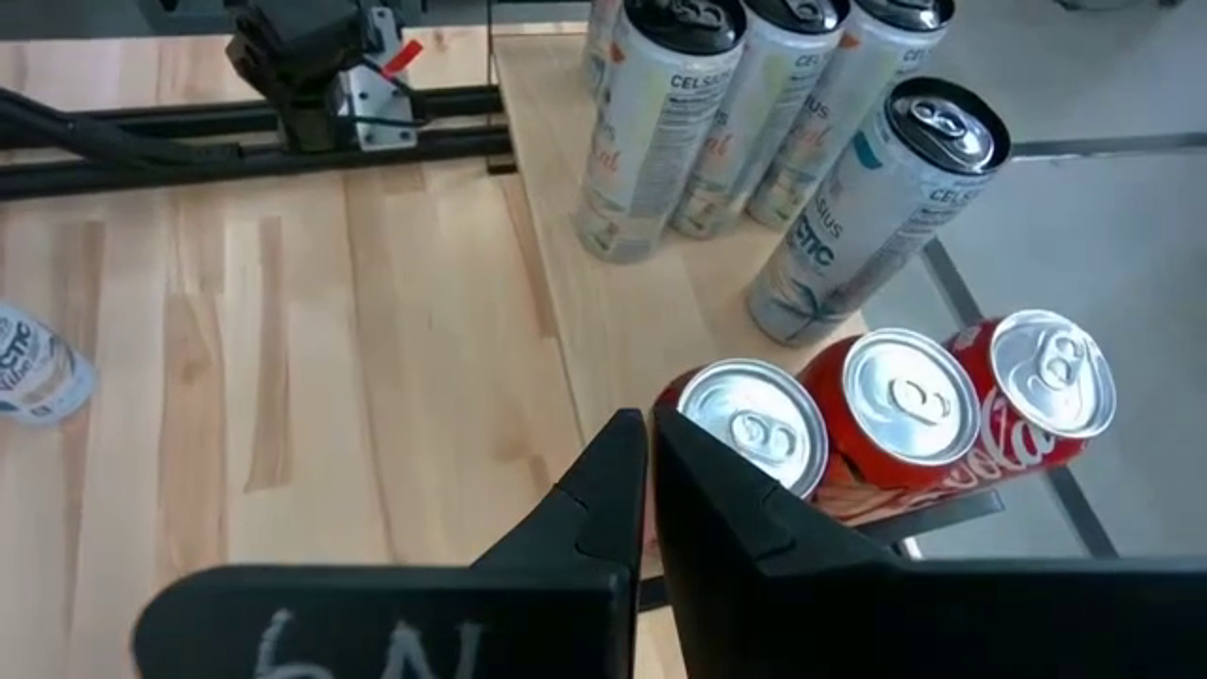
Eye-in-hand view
the canned beverage at pixel (928, 151) span across = 5 centimeters.
the canned beverage at pixel (928, 151) to the pale can at pixel (48, 376) straight line = 52 centimeters.
closer one (the white-and-red can at pixel (1032, 361), the pale can at pixel (48, 376)) = The white-and-red can.
the canned beverage at pixel (928, 151) tip-to-tip length = 15 centimeters.
